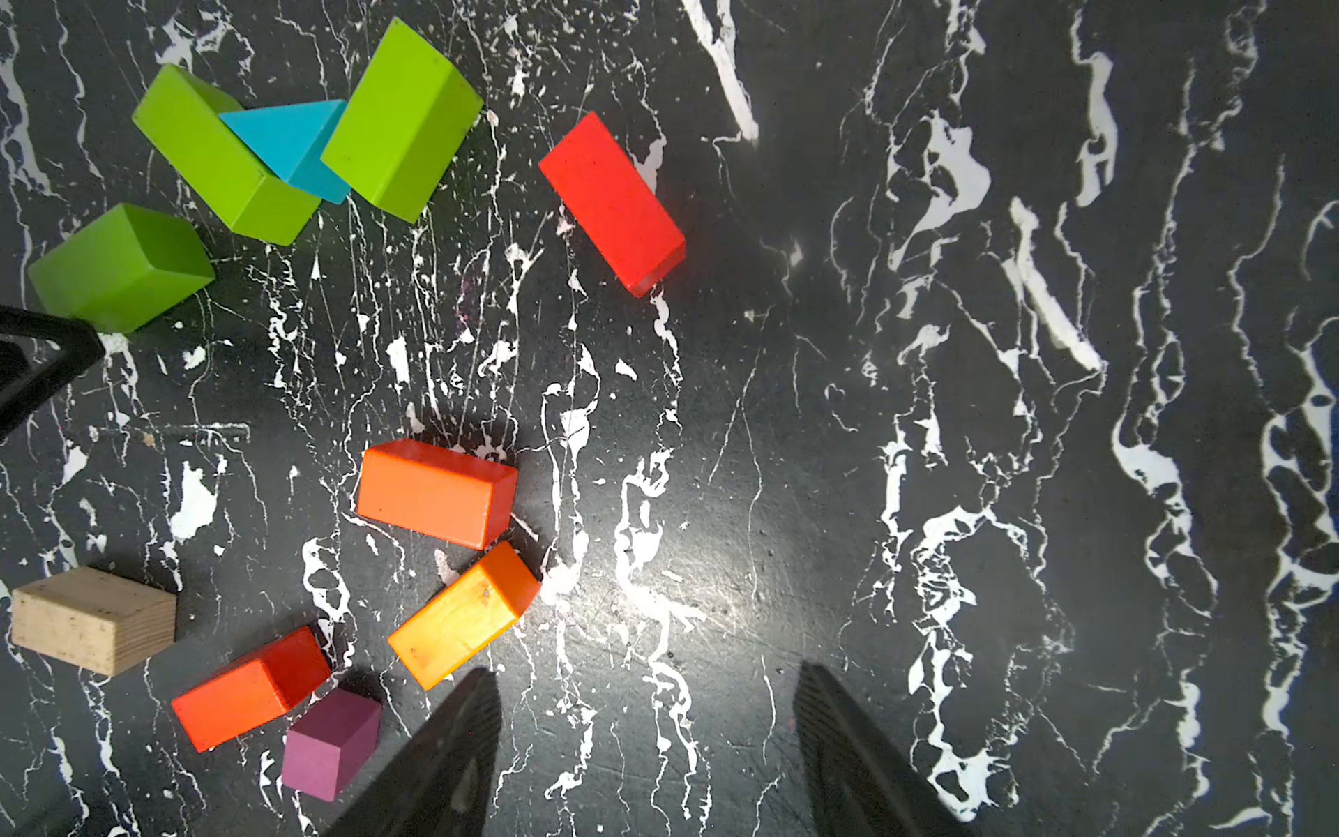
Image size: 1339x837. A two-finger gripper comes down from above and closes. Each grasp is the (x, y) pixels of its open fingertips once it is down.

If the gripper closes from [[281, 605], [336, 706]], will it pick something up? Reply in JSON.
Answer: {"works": false, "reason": "blocked"}

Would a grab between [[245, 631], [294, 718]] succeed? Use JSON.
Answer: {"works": true}

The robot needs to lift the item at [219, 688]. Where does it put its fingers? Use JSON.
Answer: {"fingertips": [[246, 629], [292, 719]]}

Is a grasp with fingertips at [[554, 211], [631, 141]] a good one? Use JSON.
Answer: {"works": true}

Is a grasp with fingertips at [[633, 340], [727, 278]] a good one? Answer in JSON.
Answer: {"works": false, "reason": "slips"}

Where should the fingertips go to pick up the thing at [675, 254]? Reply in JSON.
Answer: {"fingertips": [[577, 261], [668, 174]]}

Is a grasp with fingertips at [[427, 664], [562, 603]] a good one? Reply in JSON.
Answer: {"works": true}

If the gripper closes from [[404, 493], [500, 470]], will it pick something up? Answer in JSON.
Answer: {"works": false, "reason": "too_narrow"}

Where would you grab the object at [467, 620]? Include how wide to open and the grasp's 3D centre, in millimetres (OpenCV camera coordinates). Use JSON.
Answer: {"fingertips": [[411, 408], [444, 548]], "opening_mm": 66, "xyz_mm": [-109, 26, 227]}

